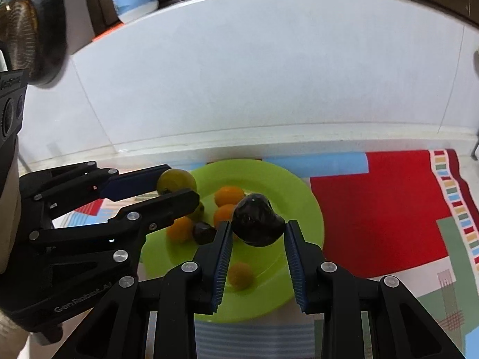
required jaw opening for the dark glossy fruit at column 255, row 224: 2.4 centimeters.
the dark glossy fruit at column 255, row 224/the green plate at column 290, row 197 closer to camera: The dark glossy fruit.
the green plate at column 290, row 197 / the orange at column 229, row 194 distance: 7.4 centimeters.
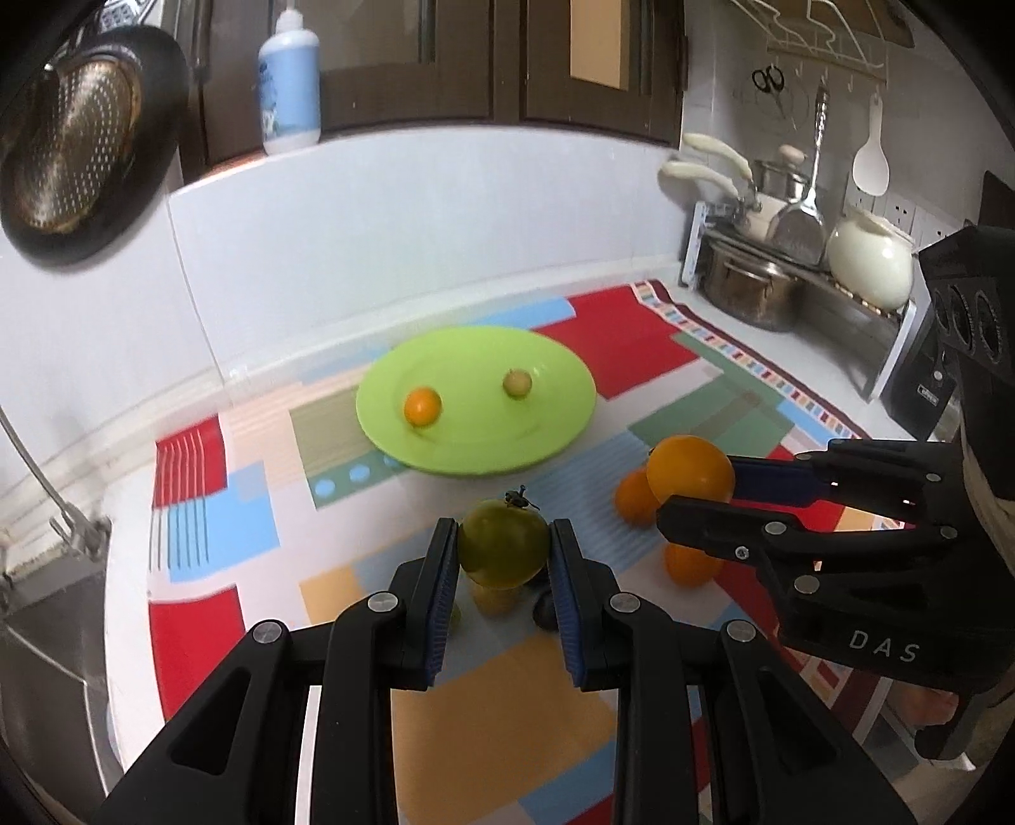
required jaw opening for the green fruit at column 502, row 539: 2.7 centimeters.
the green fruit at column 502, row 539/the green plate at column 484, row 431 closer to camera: The green fruit.
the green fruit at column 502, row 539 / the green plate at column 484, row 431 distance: 22.5 centimeters.
